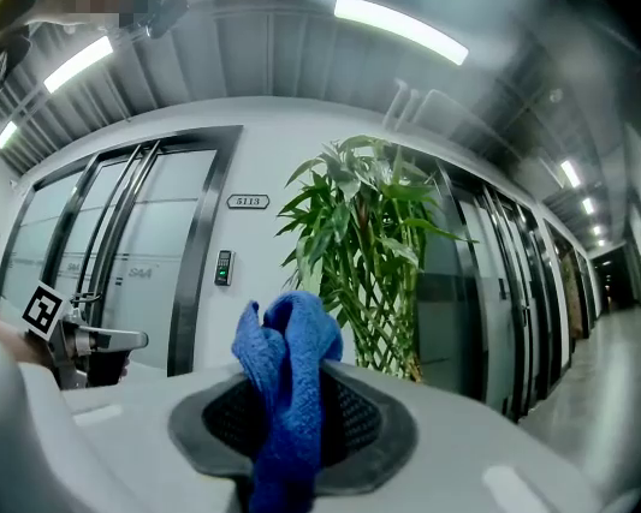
Please tell me the depth of the surface at (298, 245) as seen from the camera.
Answer: approximately 45.6 cm
Quick one: depth of the surface at (254, 284)?
Answer: approximately 88.6 cm
Of the surface at (230, 240) and the surface at (336, 127), which is a longer way from the camera?
Answer: the surface at (336, 127)
Find the depth of the surface at (298, 132).
Answer: approximately 140.1 cm
Depth of the surface at (233, 284) from the viewer?
Answer: approximately 86.4 cm
What is the true 3D distance from the surface at (298, 132) to the surface at (336, 127)?
Answer: approximately 37.6 cm
Along the viewing direction, how far away is the surface at (179, 191)?
Answer: approximately 105.9 cm
